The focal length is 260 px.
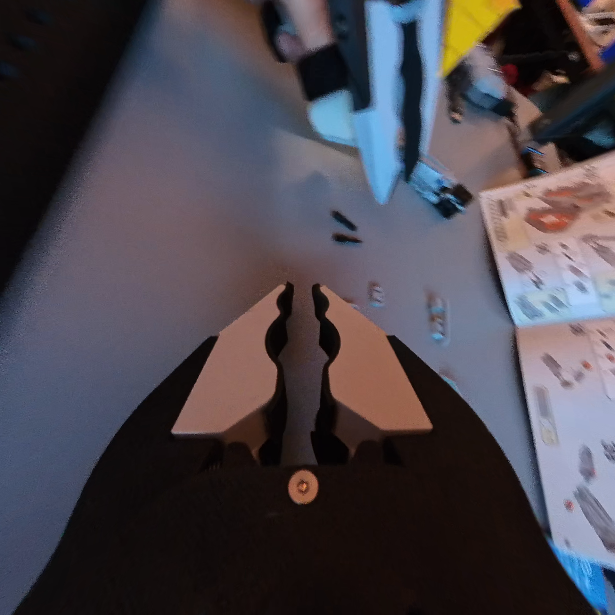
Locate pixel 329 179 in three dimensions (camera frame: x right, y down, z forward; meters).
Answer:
(0.019, -0.109, 0.220)

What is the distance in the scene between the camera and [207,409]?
69 millimetres

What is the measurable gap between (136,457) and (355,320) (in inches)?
3.08

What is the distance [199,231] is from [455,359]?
22.0 centimetres

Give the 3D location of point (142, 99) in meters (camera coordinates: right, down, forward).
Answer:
(-0.107, -0.135, 0.167)

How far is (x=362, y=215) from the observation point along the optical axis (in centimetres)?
22.4

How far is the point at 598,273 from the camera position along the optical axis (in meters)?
0.224

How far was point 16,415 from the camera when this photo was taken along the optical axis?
0.102 m

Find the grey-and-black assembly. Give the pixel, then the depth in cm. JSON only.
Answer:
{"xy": [439, 194], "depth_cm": 26.0}

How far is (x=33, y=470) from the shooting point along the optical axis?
99 millimetres

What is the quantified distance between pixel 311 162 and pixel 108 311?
18.3 cm

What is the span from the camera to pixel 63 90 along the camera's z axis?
130 millimetres

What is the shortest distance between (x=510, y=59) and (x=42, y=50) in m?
2.976

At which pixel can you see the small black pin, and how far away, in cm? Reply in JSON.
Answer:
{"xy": [346, 239], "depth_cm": 20.1}

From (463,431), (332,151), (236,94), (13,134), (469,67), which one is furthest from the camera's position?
(469,67)

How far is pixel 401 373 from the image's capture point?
7.9cm

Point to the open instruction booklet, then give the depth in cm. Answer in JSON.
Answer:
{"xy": [549, 266], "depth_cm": 24.5}

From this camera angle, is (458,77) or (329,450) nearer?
(329,450)

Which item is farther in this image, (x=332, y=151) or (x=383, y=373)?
(x=332, y=151)

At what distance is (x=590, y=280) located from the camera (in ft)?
0.742
